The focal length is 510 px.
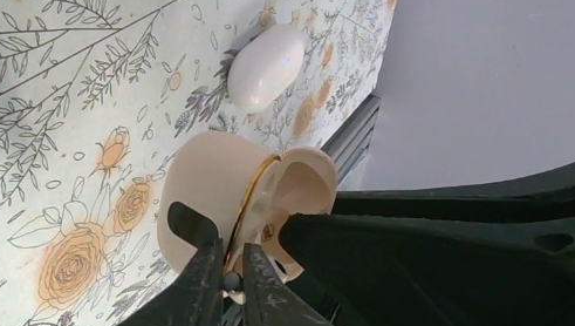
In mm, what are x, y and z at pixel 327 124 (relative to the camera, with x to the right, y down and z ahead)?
(38, -37, 510)

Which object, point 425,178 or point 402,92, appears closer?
point 402,92

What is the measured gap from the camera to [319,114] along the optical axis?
1.566ft

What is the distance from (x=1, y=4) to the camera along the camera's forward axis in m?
0.144

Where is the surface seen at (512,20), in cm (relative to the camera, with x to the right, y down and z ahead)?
(24.7, -15.7, 59.0)

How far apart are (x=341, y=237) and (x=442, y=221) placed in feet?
0.099

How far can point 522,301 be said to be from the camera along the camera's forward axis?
0.471ft

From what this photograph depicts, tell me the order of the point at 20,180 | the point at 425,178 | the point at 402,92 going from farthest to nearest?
the point at 425,178, the point at 402,92, the point at 20,180

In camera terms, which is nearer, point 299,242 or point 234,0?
point 299,242

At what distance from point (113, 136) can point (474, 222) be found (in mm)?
146

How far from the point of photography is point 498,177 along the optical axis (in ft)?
2.264

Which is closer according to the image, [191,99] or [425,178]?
[191,99]

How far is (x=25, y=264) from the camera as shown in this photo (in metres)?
0.188

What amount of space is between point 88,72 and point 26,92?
0.028 meters

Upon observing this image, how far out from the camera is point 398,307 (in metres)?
0.159

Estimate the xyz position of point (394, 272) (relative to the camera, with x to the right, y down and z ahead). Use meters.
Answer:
(0.032, 0.034, 0.157)

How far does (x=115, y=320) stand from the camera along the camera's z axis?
0.265 metres

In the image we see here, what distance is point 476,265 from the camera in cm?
14.6

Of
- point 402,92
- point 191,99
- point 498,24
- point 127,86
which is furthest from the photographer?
point 402,92

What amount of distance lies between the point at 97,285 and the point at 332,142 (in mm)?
370

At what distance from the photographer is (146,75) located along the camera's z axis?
8.65 inches

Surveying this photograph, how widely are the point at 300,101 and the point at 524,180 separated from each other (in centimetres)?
25.8

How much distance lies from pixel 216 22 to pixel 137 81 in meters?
0.062
